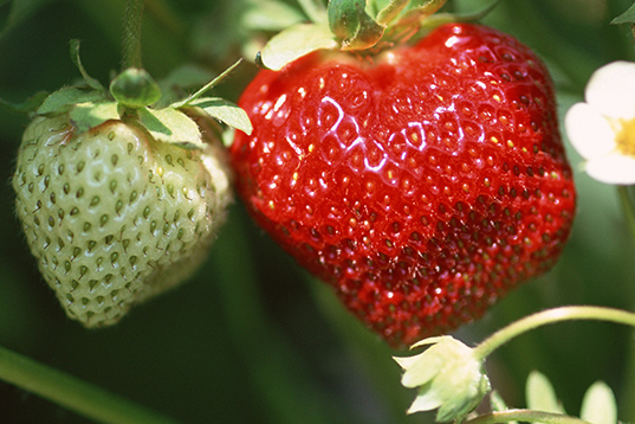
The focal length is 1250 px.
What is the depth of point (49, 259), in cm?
17.8
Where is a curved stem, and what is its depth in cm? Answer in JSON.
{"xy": [608, 318], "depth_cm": 15.9}
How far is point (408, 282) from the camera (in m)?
0.185
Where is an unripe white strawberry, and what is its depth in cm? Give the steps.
Pixel: (121, 191)
Endpoints: (69, 314), (161, 94)
Apparent size = √((161 - 69)² + (314 - 94)²) = 238 px
Physical size ≈ 3.4 cm
Distance from the camera = focal length · physical size / apparent size = 1250 · 3.4 / 238 = 17.9 cm
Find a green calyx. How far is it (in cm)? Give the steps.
Pixel: (142, 103)
Endpoints: (12, 106), (246, 115)
Apparent size = √((246 - 12)² + (115 - 106)²) = 234 px
Physical size ≈ 3.3 cm
Distance from the camera = focal length · physical size / apparent size = 1250 · 3.3 / 234 = 17.6 cm
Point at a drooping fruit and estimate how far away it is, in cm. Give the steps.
Pixel: (410, 175)
Endpoints: (231, 152), (574, 197)
Apparent size = √((574 - 231)² + (197 - 152)²) = 346 px
Physical size ≈ 5.0 cm
Distance from the camera = focal length · physical size / apparent size = 1250 · 5.0 / 346 = 18.1 cm
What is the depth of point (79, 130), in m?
0.170
